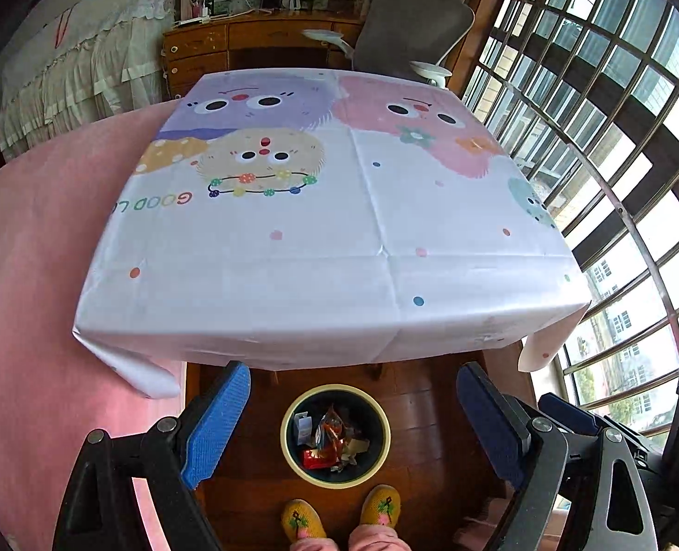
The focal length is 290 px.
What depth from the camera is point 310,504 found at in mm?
691

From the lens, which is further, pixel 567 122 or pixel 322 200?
pixel 567 122

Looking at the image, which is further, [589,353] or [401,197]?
[589,353]

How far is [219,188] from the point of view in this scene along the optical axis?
0.372m

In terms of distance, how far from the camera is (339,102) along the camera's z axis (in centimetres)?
53.8

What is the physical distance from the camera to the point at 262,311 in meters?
0.297

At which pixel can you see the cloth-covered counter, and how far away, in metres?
(332, 232), 0.356 metres

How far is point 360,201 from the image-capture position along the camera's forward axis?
1.274 ft

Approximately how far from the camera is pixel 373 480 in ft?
2.470

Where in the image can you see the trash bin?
(290, 450)

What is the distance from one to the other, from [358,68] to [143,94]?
4.105ft

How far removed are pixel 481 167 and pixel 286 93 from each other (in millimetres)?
447

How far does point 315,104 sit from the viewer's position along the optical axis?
0.520 metres

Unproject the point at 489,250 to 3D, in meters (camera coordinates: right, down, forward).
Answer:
(0.221, -0.039, 0.381)

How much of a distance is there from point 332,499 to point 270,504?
20.1 centimetres

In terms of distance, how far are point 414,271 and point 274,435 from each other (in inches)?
29.63

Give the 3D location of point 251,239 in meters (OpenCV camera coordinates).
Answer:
(-0.108, -0.044, 0.337)

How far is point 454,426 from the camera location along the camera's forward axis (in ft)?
2.853

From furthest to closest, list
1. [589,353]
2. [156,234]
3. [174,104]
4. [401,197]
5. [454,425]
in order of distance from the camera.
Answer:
[454,425] > [174,104] > [589,353] > [401,197] > [156,234]
